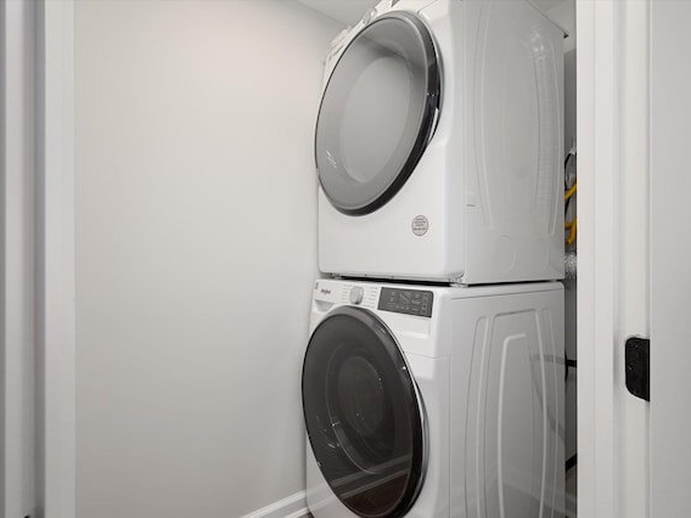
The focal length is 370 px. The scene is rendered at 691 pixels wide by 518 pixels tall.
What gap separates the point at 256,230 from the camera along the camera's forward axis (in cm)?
162

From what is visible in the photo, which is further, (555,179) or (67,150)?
(555,179)

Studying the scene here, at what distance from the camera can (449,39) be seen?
1134 mm

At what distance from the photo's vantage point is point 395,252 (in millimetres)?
1259

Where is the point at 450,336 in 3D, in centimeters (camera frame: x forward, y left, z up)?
(110, -31, -23)

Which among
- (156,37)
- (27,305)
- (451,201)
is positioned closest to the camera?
(27,305)

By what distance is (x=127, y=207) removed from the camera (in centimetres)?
132

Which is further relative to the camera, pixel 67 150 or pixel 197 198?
pixel 197 198

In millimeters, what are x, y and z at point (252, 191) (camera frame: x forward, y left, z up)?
(1607, 401, 290)

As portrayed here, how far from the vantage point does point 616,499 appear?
0.53 meters

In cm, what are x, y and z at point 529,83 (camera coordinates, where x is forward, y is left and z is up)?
(139, -69, 66)

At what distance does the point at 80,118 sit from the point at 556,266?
1.82 metres

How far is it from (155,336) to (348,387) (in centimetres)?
74

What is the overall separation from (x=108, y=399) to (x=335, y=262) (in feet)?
3.13

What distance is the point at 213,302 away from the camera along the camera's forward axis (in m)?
1.51

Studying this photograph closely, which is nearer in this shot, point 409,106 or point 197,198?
point 409,106

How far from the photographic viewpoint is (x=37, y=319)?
46cm

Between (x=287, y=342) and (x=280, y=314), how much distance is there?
0.14 m

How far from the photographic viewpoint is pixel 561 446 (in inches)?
57.4

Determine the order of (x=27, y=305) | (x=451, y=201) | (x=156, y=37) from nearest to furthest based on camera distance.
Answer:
(x=27, y=305), (x=451, y=201), (x=156, y=37)

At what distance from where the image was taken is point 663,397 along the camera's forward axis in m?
0.49

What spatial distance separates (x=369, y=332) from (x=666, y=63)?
37.9 inches

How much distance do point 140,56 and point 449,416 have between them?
1.59 metres
